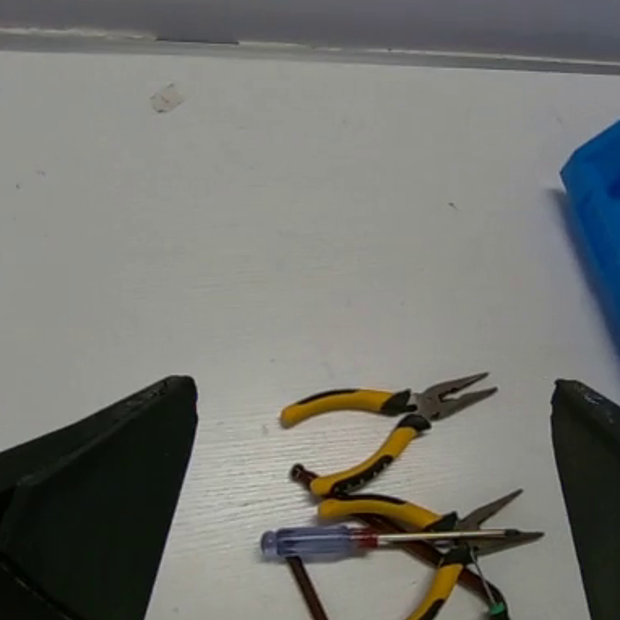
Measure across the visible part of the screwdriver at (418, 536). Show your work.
Actual span ≈ 17.8 cm
Endpoints: (260, 544), (519, 532)
Span in the image = √((519 - 260)² + (544 - 532)²) = 259 px
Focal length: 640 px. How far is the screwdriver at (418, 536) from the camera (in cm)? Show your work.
Distance from the camera = focal length × actual span / span in the image = 640 × 17.8 / 259 = 44.0 cm
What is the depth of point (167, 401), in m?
0.133
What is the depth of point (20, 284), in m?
0.451
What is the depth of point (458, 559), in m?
0.416
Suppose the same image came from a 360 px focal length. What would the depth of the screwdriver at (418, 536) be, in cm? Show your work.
Distance from the camera = focal length × actual span / span in the image = 360 × 17.8 / 259 = 24.7 cm
